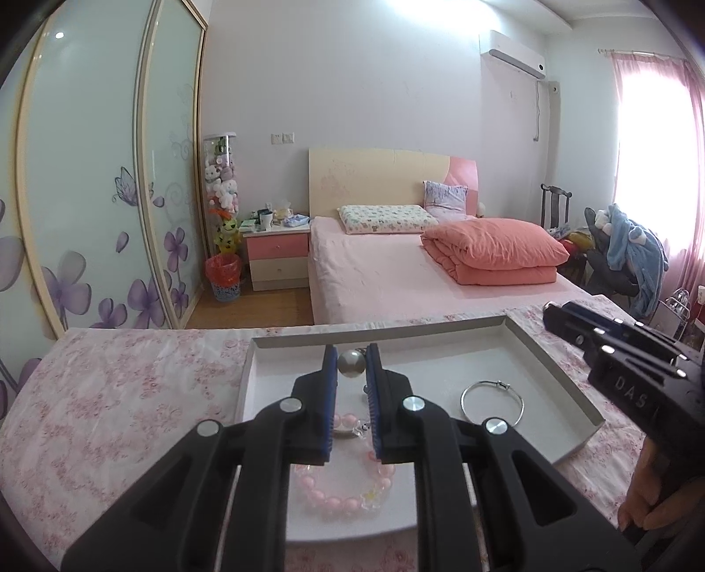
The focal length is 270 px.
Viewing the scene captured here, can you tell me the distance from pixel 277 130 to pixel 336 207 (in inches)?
31.14

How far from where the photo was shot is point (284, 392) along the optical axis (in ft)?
0.829

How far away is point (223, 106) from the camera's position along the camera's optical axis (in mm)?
1591

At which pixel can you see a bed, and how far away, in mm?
(419,273), 1272 mm

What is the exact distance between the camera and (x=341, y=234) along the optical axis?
68.03 inches

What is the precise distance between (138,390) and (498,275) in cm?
131.6

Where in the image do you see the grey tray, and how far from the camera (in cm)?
(441,326), 31.7 cm

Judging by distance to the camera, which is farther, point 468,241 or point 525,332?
point 468,241

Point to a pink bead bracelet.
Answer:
[344, 497]

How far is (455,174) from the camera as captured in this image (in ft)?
6.953

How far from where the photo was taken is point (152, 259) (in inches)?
46.35

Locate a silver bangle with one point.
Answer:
(492, 401)

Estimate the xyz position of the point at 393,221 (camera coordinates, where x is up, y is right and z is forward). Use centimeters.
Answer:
(43.8, 28.2, 175.6)

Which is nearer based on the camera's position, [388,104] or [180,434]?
[180,434]

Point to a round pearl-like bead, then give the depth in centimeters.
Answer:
[351, 363], 12.5 centimeters

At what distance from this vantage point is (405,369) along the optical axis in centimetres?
28.8

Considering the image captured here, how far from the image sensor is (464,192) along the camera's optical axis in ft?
6.966

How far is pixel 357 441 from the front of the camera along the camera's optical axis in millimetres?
206

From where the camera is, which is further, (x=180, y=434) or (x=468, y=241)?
(x=468, y=241)

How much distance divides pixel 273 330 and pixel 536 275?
4.359 ft

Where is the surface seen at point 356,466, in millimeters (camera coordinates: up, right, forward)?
(-145, 4, 184)

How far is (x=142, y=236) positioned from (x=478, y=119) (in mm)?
2782
